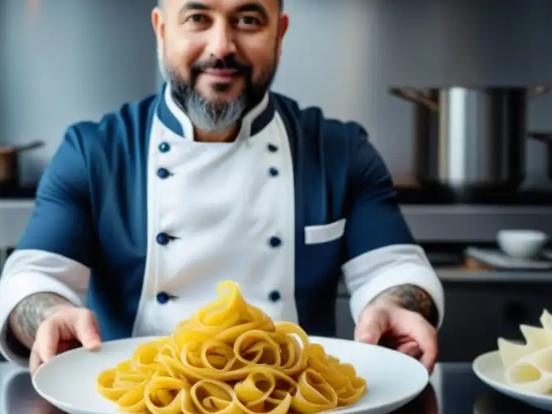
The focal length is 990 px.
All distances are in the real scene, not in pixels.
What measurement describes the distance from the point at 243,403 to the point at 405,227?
943 mm

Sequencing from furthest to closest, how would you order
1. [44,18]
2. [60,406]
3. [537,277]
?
[44,18], [537,277], [60,406]

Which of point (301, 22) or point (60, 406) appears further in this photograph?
point (301, 22)

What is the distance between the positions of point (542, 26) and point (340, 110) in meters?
0.76

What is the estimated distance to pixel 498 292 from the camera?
2.67 metres

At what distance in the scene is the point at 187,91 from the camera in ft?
6.09

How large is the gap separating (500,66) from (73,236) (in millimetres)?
2115

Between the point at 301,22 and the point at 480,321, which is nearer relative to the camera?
the point at 480,321

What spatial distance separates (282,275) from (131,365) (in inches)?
30.4

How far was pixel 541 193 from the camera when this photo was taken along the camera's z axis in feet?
11.1

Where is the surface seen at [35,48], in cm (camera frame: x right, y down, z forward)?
(-85, -56, 344)

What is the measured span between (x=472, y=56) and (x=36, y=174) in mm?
1580

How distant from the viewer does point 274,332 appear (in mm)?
1137

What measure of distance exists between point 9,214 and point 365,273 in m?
1.42

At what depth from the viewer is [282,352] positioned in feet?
3.67

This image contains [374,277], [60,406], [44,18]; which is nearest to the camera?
[60,406]

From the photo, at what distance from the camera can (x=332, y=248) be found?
6.37 ft

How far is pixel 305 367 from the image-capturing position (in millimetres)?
1097

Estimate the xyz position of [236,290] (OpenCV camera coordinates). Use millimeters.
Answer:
(-45, 96, 1140)

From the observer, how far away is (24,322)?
4.93ft

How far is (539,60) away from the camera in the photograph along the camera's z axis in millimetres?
3488

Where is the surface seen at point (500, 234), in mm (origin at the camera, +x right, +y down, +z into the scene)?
(639, 78, 2849)

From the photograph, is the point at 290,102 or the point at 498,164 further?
the point at 498,164
